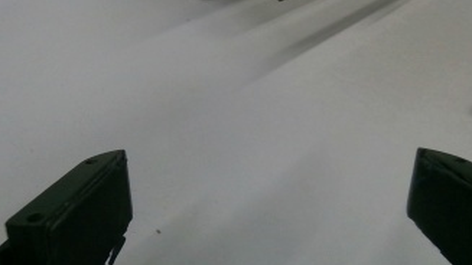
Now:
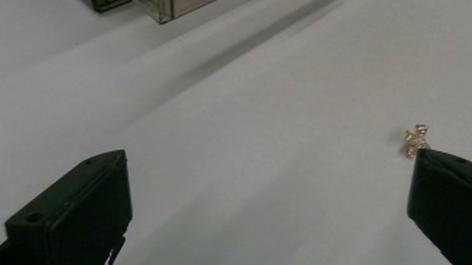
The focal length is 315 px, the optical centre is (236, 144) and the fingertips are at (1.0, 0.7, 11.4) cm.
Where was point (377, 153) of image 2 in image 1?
[461, 122]
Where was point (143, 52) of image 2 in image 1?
[244, 31]
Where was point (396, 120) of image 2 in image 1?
out of view
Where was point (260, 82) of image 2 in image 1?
[350, 60]
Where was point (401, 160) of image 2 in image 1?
out of view
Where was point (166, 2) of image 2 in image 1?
out of view
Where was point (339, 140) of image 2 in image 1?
[426, 109]
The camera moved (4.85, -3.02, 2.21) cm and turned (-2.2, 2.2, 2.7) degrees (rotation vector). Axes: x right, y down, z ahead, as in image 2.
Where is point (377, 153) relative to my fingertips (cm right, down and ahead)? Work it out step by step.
Same point in image 1: (461, 122)
Lens distortion: small
With the camera's turn undone = (461, 122) rotated by (2.2, -2.2, -2.7) degrees = (443, 100)
Parallax in x = 443 − 377 = 66 px
Pixels from centre = 443 − 236 = 207 px
Depth = (focal length × move right − pixels from centre × move ahead) / parallax = (315 × 4.85 − 207 × 2.21) / 66 = (1527.75 − 457.47) / 66 = 1070.28 / 66 = 16.2 cm
Right of the camera = (x − centre x) × depth / focal length = (377 − 236) × 16.2 / 315 = 7.3 cm
Down from the camera = (y − centre y) × depth / focal length = (153 − 144) × 16.2 / 315 = 0.5 cm
From the fingertips = (right, down, depth) − fingertips = (7.3, 0.5, 16.2) − (1.0, 0.7, 11.4) = (6.3, -0.2, 4.8) cm
Would the fingertips close on that exact spot? no
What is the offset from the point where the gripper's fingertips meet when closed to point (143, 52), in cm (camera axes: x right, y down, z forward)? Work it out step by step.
Same point in image 1: (244, 31)
Lens distortion: small
With the camera's turn undone = (244, 31) rotated by (2.2, -2.2, -2.7) degrees = (226, 17)
Parallax in x = 226 − 143 = 83 px
Pixels from centre = 226 − 236 = -10 px
Depth = (focal length × move right − pixels from centre × move ahead) / parallax = (315 × 4.85 − (-10) × 2.21) / 83 = (1527.75 − (-22.1)) / 83 = 1549.85 / 83 = 18.7 cm
Right of the camera = (x − centre x) × depth / focal length = (143 − 236) × 18.7 / 315 = -5.5 cm
Down from the camera = (y − centre y) × depth / focal length = (52 − 144) × 18.7 / 315 = -5.5 cm
From the fingertips = (right, down, depth) − fingertips = (-5.5, -5.5, 18.7) − (1.0, 0.7, 11.4) = (-6.5, -6.2, 7.3) cm
Would the fingertips close on that exact spot? no
